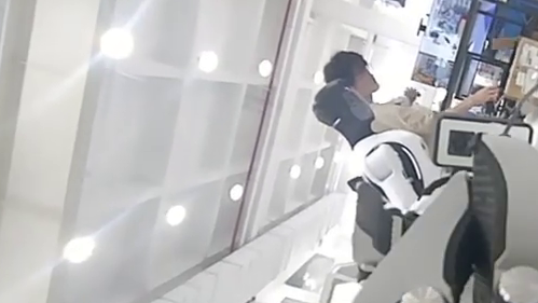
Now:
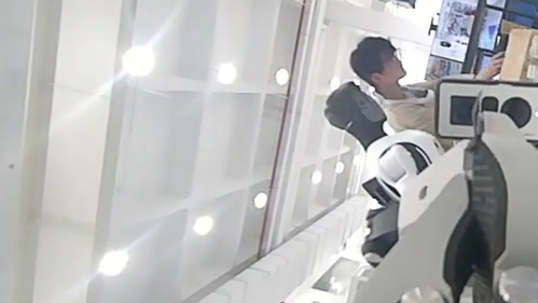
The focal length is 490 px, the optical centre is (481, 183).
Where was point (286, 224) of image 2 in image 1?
[261, 218]
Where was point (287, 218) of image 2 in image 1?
[263, 211]
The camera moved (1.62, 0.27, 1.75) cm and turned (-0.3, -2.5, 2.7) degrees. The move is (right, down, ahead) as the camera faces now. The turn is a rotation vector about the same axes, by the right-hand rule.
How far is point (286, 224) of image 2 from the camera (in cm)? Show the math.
In image 1: (261, 218)
Lens distortion: small
Without the rotation = (261, 218) rotated by (0.3, 2.5, -2.7) degrees = (288, 224)
Disparity in x = 288 - 286 = 2 px, too small to triangulate
Depth by eye ≈ 646.4 cm
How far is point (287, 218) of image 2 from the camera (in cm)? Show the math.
In image 1: (263, 211)
Lens distortion: small
Without the rotation = (263, 211) rotated by (0.3, 2.5, -2.7) degrees = (290, 217)
Disparity in x = 290 - 287 = 3 px, too small to triangulate
Depth by eye ≈ 647.6 cm
